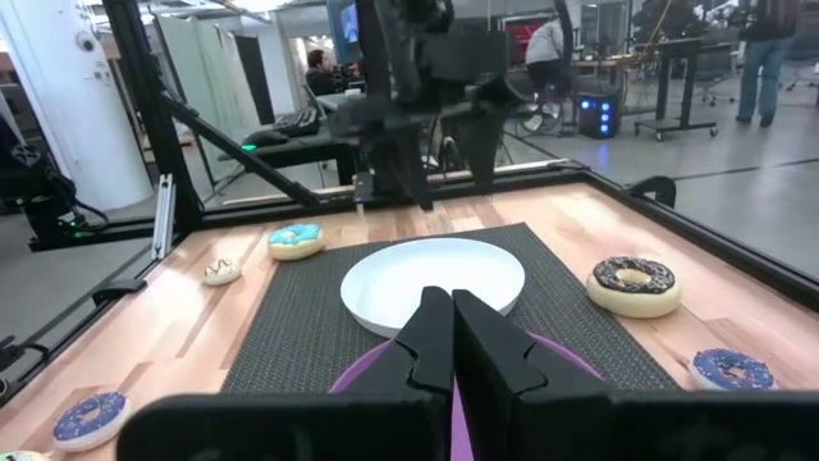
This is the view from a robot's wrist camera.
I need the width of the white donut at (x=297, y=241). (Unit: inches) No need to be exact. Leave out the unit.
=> 3
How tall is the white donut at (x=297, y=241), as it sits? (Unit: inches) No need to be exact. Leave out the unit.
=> 1
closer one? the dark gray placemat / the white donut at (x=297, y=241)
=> dark gray placemat
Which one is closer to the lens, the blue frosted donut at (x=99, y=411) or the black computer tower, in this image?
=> blue frosted donut
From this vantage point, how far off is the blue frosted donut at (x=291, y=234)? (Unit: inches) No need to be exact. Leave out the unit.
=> 24
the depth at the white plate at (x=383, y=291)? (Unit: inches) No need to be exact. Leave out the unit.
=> 18
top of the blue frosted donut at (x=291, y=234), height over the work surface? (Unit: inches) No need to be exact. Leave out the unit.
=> 1
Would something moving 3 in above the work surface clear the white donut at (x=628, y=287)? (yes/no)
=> Yes.
